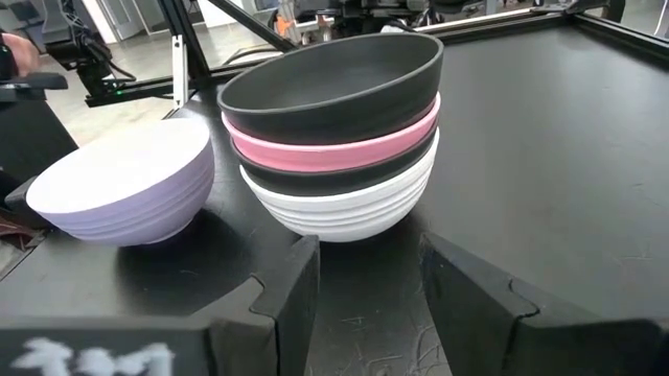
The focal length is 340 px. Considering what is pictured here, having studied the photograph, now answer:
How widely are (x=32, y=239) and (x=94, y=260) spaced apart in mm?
106

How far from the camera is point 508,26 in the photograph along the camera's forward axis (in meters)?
0.642

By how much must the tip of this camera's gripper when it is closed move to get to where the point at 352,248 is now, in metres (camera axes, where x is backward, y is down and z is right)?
(-0.161, 0.028, 0.003)

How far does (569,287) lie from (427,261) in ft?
0.552

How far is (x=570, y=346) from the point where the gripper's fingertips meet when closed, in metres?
0.067

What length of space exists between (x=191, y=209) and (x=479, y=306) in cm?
27.2

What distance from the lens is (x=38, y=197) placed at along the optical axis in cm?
26.9

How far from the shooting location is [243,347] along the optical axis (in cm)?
4.4

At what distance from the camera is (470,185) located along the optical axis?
0.304 metres

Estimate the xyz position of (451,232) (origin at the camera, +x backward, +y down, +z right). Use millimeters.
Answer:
(-264, 33, 90)

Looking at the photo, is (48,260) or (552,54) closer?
(48,260)

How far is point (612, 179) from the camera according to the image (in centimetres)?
27.6

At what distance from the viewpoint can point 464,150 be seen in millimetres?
349

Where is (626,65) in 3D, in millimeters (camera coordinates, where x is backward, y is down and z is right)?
(-433, -162, 378)

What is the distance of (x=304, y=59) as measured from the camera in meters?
0.290

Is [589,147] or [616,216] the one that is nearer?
[616,216]

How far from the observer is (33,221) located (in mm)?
358

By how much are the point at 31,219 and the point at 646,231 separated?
1.817 feet

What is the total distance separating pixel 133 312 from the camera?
258 mm

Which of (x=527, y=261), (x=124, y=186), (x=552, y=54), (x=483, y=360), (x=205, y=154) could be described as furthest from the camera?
(x=552, y=54)

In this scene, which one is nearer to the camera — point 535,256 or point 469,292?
point 469,292

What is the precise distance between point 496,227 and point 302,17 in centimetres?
39.7

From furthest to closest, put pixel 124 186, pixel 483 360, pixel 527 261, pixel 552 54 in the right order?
pixel 552 54 → pixel 124 186 → pixel 527 261 → pixel 483 360

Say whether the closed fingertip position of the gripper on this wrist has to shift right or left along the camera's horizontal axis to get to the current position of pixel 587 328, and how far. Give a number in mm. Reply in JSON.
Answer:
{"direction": "right", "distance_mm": 22}

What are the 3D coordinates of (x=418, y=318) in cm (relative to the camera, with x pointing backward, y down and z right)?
(-21.2, 8.1, 5.2)

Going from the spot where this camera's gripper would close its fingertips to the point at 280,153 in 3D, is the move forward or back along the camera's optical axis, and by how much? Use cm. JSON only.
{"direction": "forward", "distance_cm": 7.6}

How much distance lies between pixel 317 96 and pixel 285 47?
0.456 m
